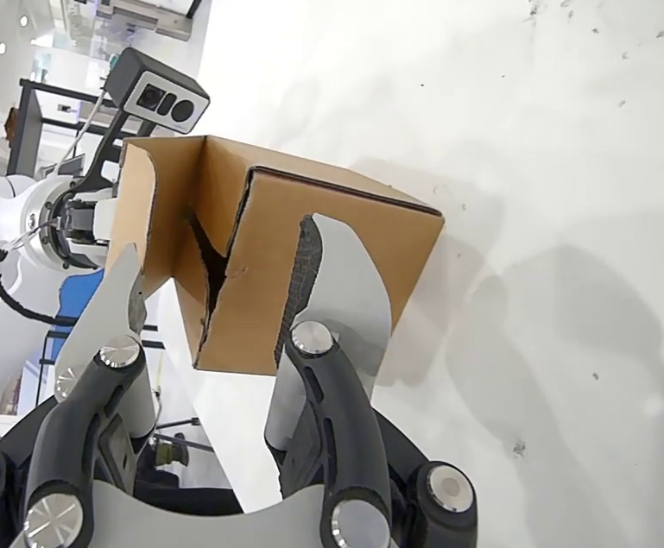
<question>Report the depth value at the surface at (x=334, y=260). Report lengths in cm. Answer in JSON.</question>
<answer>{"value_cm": 10.5}</answer>
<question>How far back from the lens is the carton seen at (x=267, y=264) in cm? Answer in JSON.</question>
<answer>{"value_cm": 14.7}</answer>
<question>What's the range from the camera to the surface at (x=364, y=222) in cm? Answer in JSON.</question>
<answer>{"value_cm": 15.1}</answer>
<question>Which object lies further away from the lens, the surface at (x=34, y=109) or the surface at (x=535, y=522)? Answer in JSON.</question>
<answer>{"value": "surface at (x=34, y=109)"}</answer>
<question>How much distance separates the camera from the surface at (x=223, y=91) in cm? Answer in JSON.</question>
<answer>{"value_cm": 47.1}</answer>
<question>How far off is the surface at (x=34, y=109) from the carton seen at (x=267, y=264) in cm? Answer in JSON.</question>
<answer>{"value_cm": 131.4}</answer>
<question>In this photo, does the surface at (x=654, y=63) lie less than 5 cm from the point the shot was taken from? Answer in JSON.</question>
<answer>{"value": false}</answer>
